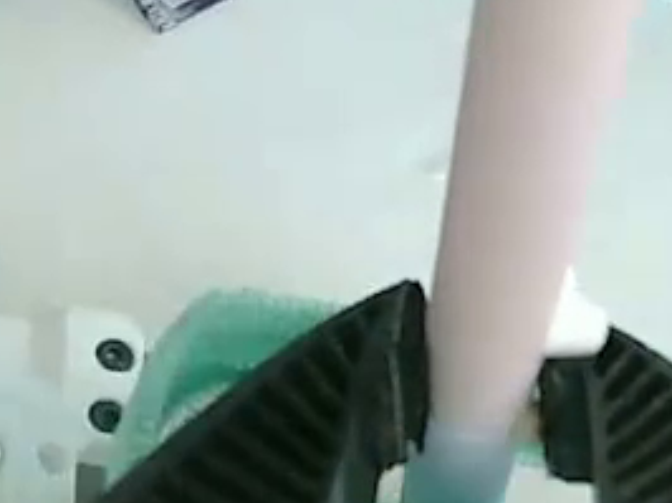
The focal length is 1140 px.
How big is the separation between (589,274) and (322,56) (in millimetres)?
158

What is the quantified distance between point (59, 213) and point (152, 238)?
3.3 centimetres

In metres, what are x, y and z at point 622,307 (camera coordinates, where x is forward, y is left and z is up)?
(0.437, -0.111, -0.023)

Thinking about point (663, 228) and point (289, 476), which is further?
point (663, 228)

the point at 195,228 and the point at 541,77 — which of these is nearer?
the point at 541,77

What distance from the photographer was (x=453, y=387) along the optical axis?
13.3cm

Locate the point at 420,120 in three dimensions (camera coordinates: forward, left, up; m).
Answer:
(0.495, -0.036, 0.057)

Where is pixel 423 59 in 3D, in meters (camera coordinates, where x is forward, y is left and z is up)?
(0.523, -0.039, 0.089)

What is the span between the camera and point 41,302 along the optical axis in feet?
1.32

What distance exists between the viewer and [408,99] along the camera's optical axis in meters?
0.50

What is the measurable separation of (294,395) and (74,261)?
1.020 ft

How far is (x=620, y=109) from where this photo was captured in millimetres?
518

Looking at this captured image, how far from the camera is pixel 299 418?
0.373 feet

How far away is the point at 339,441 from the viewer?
11.0 cm

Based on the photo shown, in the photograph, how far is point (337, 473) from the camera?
106 mm

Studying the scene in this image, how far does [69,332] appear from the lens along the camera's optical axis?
0.18m

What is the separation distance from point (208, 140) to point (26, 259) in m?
0.09

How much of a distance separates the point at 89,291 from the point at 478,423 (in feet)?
0.95

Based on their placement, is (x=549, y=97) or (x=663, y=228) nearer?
(x=549, y=97)

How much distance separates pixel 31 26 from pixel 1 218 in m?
0.11

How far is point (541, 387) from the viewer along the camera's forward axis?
131 mm
